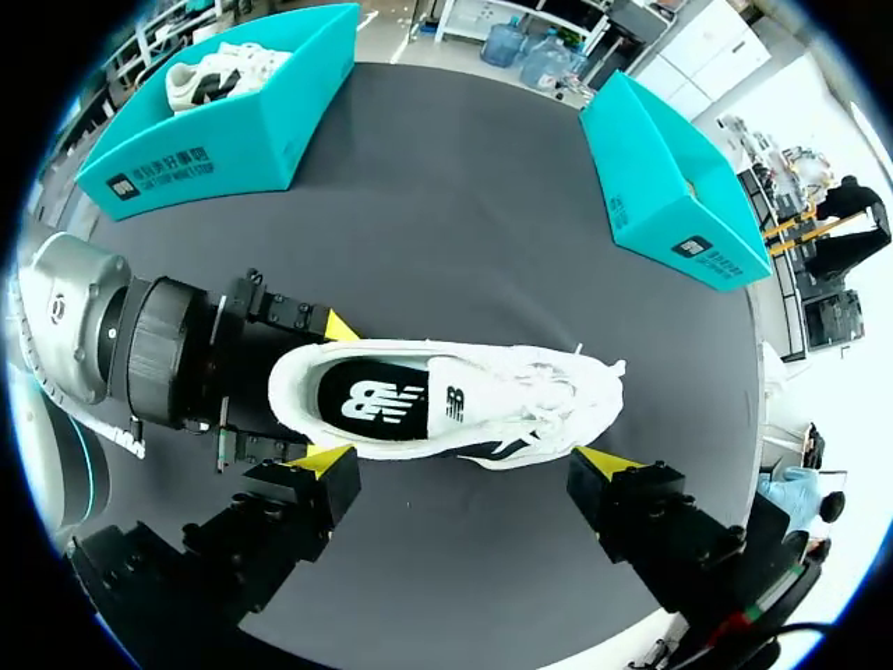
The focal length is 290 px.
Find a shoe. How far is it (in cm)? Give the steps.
Position in the image: (504, 408)
Edges: (442, 454), (448, 344)
Span in pixels = √((448 - 442)² + (454 - 344)²) = 110 px
Actual span ≈ 6.7 cm
Depth = focal length × actual span / span in pixels = 290 × 6.7 / 110 = 17.7 cm
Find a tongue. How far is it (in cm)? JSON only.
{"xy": [466, 397], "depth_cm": 17.8}
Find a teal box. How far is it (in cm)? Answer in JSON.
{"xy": [652, 157], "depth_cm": 25.6}
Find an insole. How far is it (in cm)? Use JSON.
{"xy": [370, 398], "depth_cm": 20.3}
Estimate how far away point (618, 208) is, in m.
0.332
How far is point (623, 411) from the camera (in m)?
0.312
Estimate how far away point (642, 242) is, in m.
0.333
